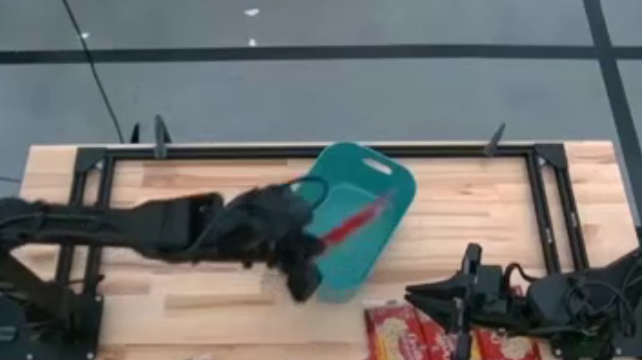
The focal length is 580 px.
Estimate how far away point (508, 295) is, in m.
0.79
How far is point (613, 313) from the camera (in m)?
0.88
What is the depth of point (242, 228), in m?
0.70
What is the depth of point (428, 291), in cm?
83.2
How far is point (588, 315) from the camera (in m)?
0.78
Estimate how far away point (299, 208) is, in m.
0.77
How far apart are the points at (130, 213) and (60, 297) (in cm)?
29.1
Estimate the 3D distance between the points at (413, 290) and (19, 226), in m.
0.52
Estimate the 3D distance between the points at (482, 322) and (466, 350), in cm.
6.5
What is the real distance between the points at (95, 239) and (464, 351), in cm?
47.9
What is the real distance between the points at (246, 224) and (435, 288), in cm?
29.7
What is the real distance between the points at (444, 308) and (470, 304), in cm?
4.3
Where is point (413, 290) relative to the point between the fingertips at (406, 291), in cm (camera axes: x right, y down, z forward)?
1.1, -0.2, 0.3
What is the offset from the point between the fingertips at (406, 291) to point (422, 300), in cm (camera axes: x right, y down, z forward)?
2.0, 1.1, -2.0
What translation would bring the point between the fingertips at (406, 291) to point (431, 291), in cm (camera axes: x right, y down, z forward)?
3.7, 0.0, 0.1
